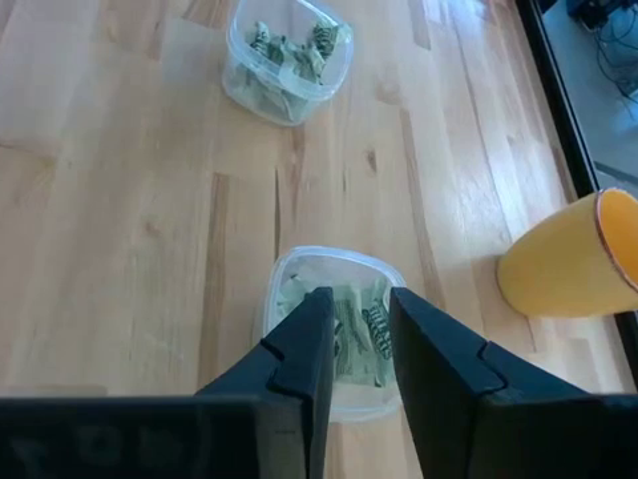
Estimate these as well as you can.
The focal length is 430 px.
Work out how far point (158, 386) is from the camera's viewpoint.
22.6 cm.

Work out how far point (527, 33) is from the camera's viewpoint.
58.0 cm.

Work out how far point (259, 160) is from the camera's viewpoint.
30.9 cm.

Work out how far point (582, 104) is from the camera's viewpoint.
253.7 cm.

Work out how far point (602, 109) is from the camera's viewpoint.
264.0 cm.

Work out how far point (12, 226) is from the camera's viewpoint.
22.5 cm.

